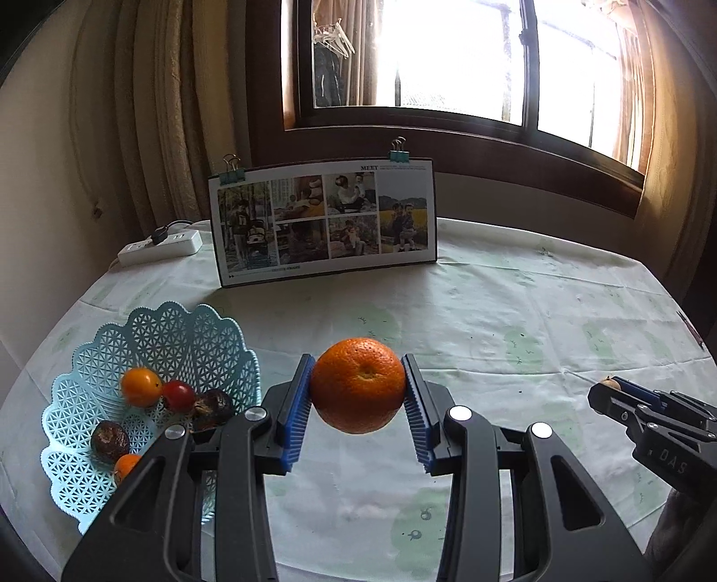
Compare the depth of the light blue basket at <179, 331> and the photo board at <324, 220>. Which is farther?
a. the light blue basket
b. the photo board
b.
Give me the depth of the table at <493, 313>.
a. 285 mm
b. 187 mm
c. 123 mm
a.
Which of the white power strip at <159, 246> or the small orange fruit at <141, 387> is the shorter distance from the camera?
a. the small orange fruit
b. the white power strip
a.
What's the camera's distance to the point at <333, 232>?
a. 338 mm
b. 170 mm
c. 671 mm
a.
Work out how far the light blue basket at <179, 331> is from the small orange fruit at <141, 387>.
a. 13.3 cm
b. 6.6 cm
b.
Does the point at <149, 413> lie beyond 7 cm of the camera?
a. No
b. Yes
b.
